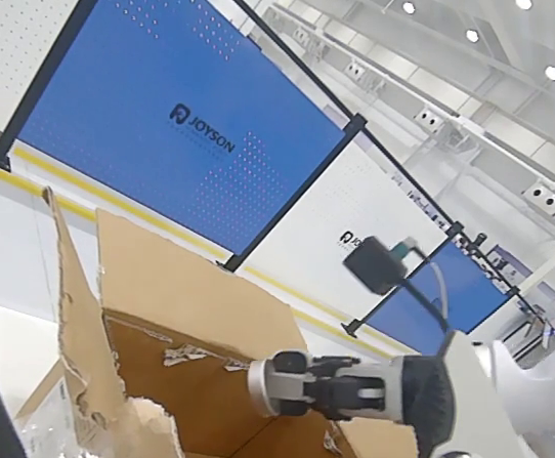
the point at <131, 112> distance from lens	7.3 ft
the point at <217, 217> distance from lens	9.0 ft
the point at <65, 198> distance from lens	7.3 ft
